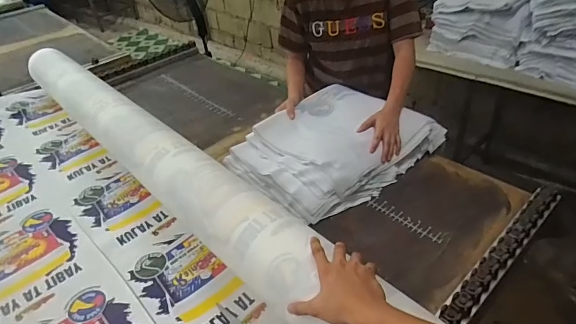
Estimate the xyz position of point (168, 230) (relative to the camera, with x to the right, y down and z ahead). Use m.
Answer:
(-0.298, 0.172, 0.996)

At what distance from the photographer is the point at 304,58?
1427mm

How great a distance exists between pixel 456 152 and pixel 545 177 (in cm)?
54.6

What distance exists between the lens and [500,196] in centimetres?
100.0

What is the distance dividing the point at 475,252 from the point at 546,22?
4.361 feet

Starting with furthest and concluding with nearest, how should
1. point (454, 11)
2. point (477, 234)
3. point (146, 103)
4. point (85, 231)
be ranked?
point (454, 11) > point (146, 103) > point (85, 231) > point (477, 234)

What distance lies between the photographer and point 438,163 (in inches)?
44.42

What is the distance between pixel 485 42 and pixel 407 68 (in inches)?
34.14

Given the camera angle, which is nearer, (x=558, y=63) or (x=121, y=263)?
(x=121, y=263)

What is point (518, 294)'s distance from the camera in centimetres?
153.4

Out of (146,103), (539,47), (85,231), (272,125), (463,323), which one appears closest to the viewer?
(463,323)

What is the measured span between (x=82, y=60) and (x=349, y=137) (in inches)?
77.62

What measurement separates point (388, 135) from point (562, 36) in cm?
109.5

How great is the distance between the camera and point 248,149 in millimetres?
1181

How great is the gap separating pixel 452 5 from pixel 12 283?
2063mm

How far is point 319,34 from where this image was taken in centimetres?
135.3

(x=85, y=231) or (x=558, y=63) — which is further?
(x=558, y=63)

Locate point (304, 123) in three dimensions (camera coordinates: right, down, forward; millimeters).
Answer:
(49, -114, 1190)

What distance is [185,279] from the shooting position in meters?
0.876

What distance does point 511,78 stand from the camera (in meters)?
1.879

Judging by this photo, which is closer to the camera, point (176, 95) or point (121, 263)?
point (121, 263)

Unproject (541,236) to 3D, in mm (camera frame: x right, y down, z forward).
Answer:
(1138, 335, 1786)

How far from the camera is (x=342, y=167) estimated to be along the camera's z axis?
39.47 inches
